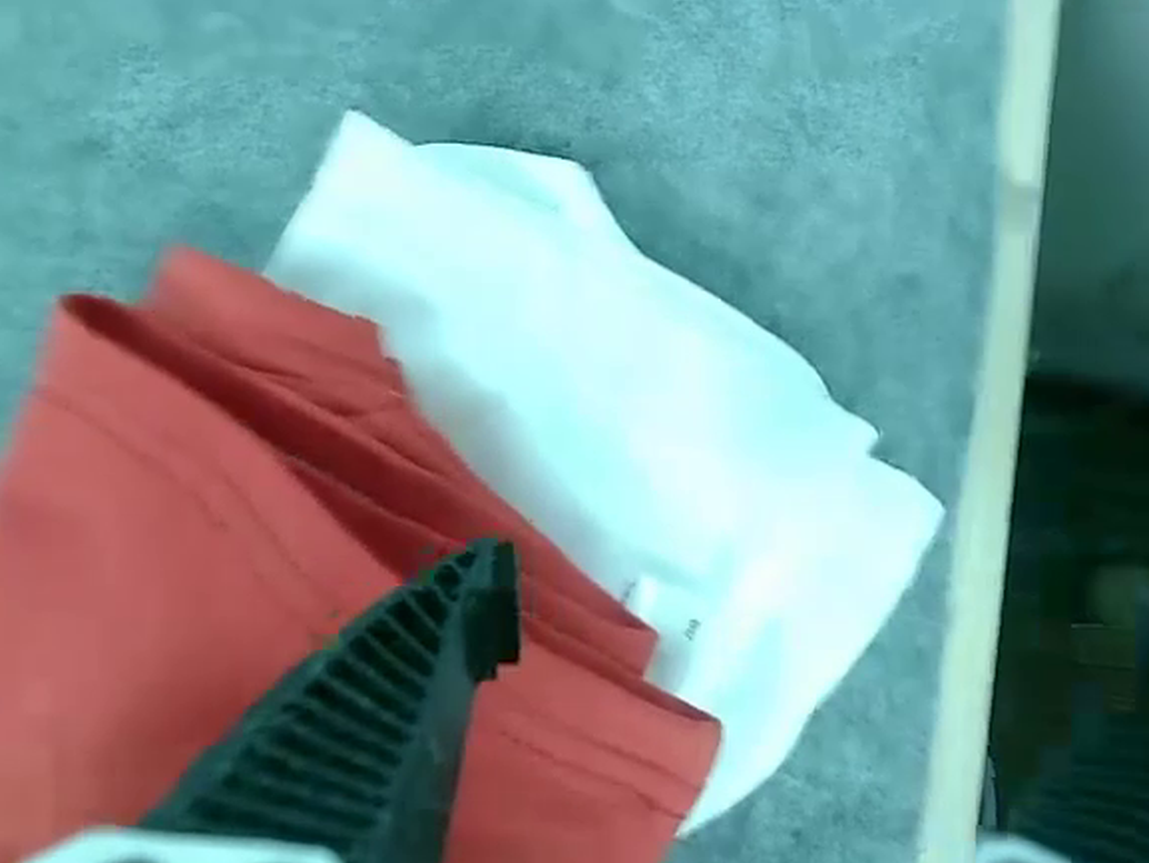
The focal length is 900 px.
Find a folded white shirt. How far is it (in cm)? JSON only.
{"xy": [614, 439], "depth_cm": 19.1}
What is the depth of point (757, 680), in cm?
17.8
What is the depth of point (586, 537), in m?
0.18
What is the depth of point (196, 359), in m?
0.16
